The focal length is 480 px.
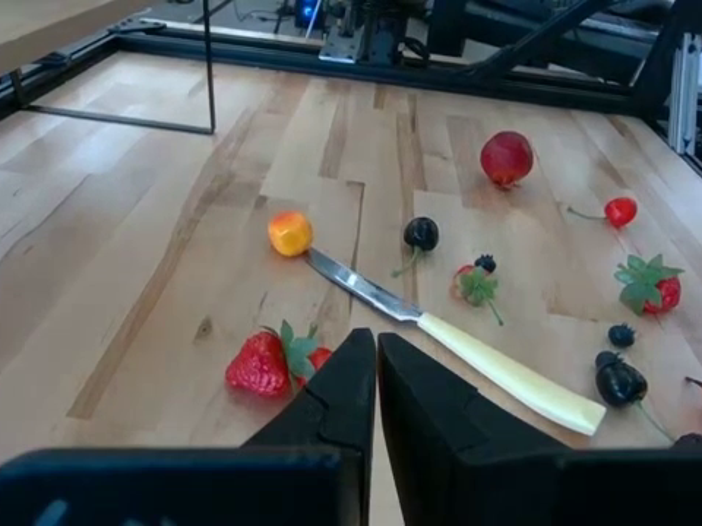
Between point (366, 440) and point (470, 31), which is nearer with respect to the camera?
point (366, 440)

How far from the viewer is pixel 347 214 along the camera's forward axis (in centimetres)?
38.7

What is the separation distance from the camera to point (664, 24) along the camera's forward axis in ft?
2.016

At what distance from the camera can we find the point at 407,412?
0.261 feet

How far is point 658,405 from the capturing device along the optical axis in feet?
0.889

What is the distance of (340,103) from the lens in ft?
1.892

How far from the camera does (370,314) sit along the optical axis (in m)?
0.300

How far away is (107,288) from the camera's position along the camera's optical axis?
289 mm

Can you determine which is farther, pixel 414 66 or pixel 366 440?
pixel 414 66

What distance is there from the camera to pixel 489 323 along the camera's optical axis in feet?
1.007

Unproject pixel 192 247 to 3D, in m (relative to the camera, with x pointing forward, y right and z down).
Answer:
(0.330, -0.112, -0.011)

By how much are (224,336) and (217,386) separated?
35 mm

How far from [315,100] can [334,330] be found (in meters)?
0.375

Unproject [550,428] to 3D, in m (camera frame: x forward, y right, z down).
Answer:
(0.249, 0.104, 0.087)

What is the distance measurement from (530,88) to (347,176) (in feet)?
1.187

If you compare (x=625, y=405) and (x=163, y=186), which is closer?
(x=625, y=405)

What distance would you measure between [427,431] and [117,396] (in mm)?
212

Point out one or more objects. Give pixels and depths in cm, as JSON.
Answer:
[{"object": "larger red ball", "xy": [505, 157], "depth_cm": 43.5}]
